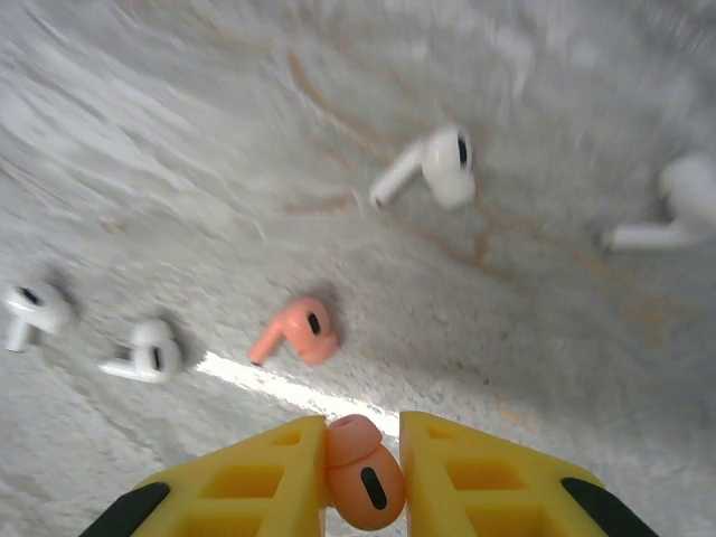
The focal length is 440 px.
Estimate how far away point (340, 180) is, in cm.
14.1
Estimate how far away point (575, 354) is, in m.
0.13
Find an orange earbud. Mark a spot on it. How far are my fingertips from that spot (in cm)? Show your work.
Where the fingertips would meet: pixel (364, 434), depth: about 9.4 cm
Orange earbud: pixel (365, 483), depth: about 8.2 cm
Forward = object depth - fingertip depth = 8.2 - 9.4 = -1.2 cm
Right of the fingertips: about 0.0 cm
Down from the fingertips: about 0.5 cm
Distance = sqrt(forward^2 + right^2 + down^2) = sqrt((-1.2)^2 + 0.0^2 + 0.5^2) = 1.3 cm
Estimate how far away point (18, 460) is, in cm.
18.1
